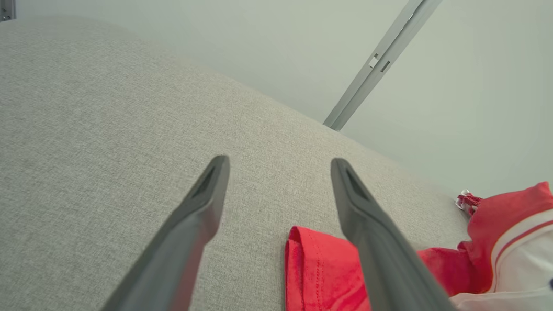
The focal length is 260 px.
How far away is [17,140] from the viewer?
0.177 metres

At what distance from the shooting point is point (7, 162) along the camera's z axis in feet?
0.538

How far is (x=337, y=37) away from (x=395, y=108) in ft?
0.871

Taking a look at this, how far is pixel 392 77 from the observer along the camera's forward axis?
0.695 m

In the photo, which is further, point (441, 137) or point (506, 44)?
point (441, 137)

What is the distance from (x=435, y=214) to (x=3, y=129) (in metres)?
0.507

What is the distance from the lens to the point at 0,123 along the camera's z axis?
0.589ft

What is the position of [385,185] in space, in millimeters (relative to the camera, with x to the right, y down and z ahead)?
(162, 44, 385)

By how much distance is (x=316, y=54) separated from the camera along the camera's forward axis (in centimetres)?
67.1

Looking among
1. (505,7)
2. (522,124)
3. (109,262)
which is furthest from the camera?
(522,124)

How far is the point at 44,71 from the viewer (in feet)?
0.775

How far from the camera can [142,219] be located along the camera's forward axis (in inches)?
7.17

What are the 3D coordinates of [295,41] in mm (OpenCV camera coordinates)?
(48, -291, 654)

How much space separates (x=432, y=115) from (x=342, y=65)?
309 mm

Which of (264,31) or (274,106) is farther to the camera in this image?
(264,31)

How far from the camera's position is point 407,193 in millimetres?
401

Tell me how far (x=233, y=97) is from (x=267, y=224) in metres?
0.210

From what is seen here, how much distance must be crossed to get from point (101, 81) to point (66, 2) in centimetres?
55.9

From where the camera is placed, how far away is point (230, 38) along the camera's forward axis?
0.652 metres

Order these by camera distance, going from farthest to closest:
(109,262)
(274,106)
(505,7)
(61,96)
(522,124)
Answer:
(522,124) → (505,7) → (274,106) → (61,96) → (109,262)

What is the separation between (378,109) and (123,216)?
720mm

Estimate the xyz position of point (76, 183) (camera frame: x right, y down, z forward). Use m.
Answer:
(-0.142, 0.020, 0.177)

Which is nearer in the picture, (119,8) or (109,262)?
(109,262)
